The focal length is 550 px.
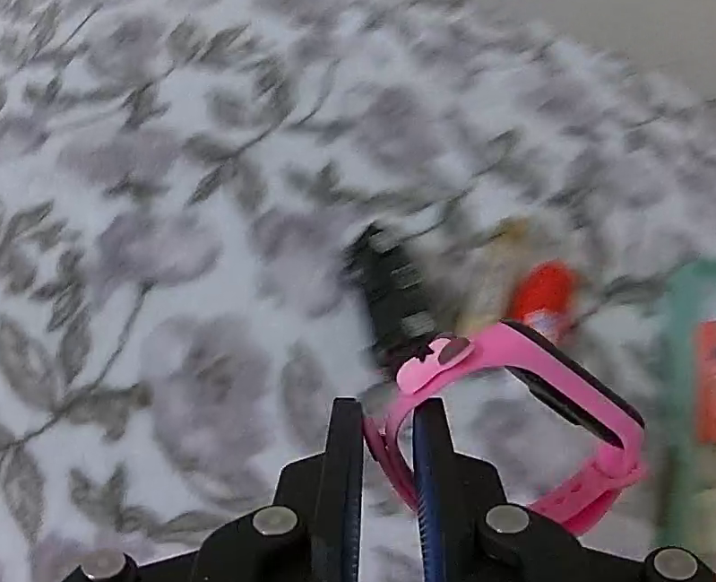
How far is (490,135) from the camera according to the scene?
13.33 inches

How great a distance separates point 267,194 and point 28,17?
289 millimetres

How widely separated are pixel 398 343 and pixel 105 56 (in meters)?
0.29

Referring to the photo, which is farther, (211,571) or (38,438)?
(38,438)

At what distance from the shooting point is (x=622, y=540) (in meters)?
0.23

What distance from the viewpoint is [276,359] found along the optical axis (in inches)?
9.92

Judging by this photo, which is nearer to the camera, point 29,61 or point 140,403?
point 140,403

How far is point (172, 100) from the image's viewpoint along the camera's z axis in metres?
0.32

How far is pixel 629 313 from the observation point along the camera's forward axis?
28.9 centimetres

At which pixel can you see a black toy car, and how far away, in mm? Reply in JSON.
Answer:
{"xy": [388, 286], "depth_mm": 248}

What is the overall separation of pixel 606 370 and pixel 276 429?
0.563 ft

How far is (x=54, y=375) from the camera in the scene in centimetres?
23.1

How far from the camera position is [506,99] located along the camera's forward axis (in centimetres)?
36.0

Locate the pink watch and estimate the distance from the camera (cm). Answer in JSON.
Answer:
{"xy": [527, 421], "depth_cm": 25.2}

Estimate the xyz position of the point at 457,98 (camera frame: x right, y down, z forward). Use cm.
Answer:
(6.7, -13.0, 35.2)

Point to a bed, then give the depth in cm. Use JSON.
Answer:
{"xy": [25, 214], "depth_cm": 26.8}

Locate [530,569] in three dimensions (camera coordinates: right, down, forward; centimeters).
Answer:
(2.2, 3.7, 6.3)

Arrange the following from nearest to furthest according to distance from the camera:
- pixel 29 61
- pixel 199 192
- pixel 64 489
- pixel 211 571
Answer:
pixel 211 571, pixel 64 489, pixel 199 192, pixel 29 61

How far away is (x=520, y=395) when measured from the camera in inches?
10.17

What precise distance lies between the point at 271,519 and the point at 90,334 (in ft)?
0.67
